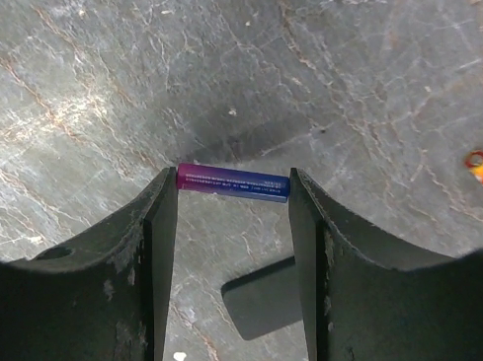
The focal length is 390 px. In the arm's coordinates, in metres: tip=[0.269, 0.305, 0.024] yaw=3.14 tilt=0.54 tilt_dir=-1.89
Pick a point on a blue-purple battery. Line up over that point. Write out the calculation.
Blue-purple battery: at (211, 180)
Going straight down, the gripper lands at: (233, 176)
Gap right in the image ≈ -0.008 m
Gap up in the image ≈ 0.000 m
Image right, in the arm's axes = (cos(yaw), sin(yaw)) = (cos(3.14), sin(3.14)) = (-1.000, 0.002)
Image up, in the arm's axes = (-sin(yaw), cos(yaw)) = (-0.002, -1.000)
Move = gap right × image right + gap up × image up = -0.008 × (-1.000, 0.002) + 0.000 × (-0.002, -1.000) = (0.008, 0.000) m
Goal = tip + move = (0.269, 0.305) + (0.008, 0.000) = (0.277, 0.305) m
Length of the move = √(0.008² + 0.000²) = 0.008 m
Lined up before the move (within 0.02 m)? 0.008 < 0.02, so yes
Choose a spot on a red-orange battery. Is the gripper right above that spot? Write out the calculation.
Red-orange battery: at (481, 165)
Going straight down, the gripper lands at: (233, 176)
Gap right in the image ≈ 0.113 m
Gap up in the image ≈ -0.007 m (measured parallel to the ground, though from here the point appears above the landing spot)
Image right, in the arm's axes = (cos(yaw), sin(yaw)) = (cos(3.14), sin(3.14)) = (-1.000, 0.002)
Image up, in the arm's axes = (-sin(yaw), cos(yaw)) = (-0.002, -1.000)
Move = gap right × image right + gap up × image up = 0.113 × (-1.000, 0.002) + (-0.007) × (-0.002, -1.000) = (-0.113, 0.007) m
Goal = tip + move = (0.269, 0.305) + (-0.113, 0.007) = (0.156, 0.312) m
Length of the move = √((-0.113)² + 0.007²) = 0.113 m
Lined up (within 0.02 m)? 0.113 ≥ 0.02, so no
